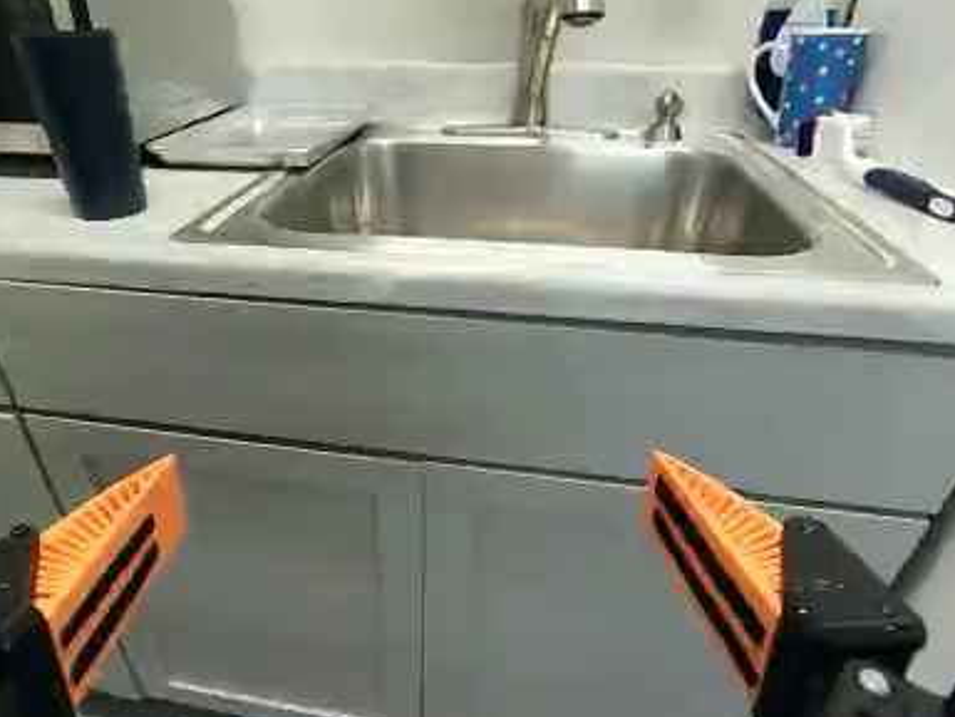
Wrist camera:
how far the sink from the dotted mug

31.9 centimeters

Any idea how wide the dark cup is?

7.7 centimeters

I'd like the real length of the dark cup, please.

16.8 centimeters

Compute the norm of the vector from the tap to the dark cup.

57.3 centimeters

